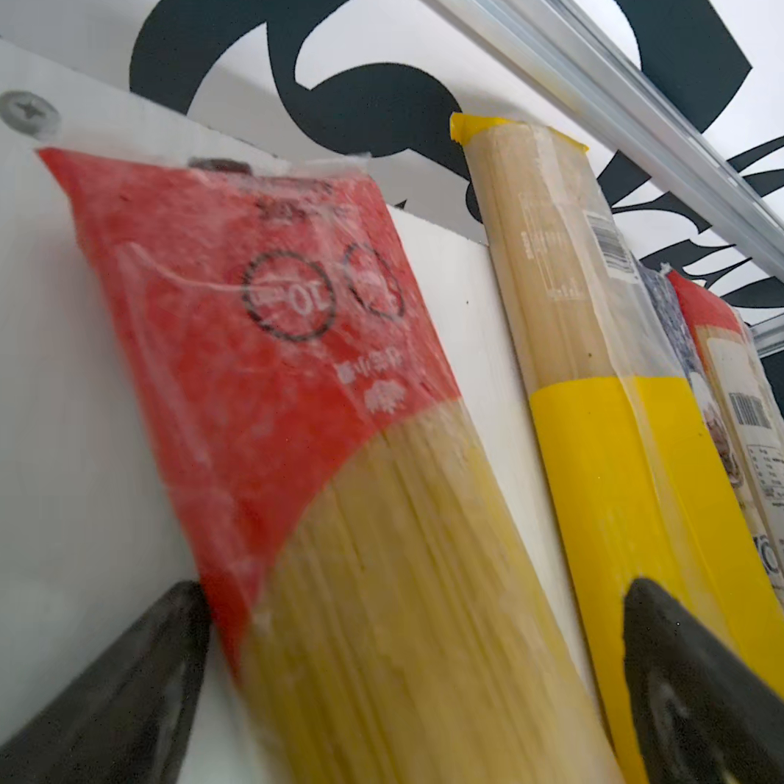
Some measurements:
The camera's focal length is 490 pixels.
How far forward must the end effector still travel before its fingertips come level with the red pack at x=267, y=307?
approx. 34 millimeters
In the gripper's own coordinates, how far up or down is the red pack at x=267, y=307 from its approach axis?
45 millimeters up
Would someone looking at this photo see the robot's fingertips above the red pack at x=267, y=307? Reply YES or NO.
NO
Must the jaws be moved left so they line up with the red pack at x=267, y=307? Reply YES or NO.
YES
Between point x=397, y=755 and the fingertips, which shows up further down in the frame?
point x=397, y=755
